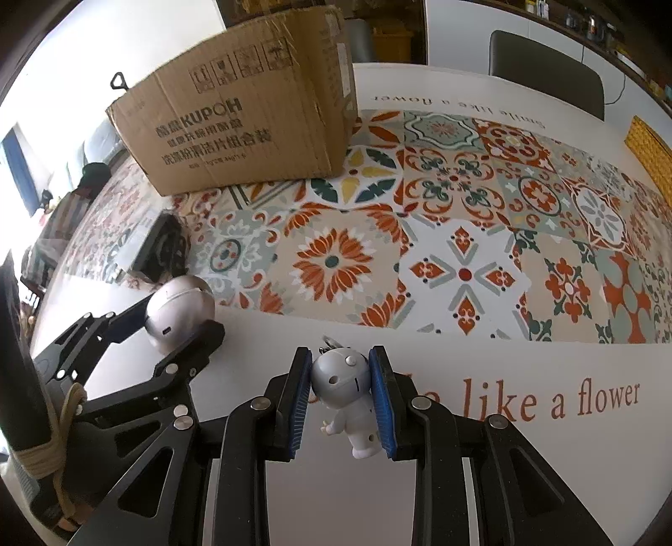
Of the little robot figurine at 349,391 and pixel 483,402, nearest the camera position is the little robot figurine at 349,391.
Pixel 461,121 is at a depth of 25 cm.
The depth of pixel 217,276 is 19 cm.
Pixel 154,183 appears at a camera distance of 24 cm.
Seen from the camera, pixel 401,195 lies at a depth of 20 cm.
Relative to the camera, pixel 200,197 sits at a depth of 25 cm.
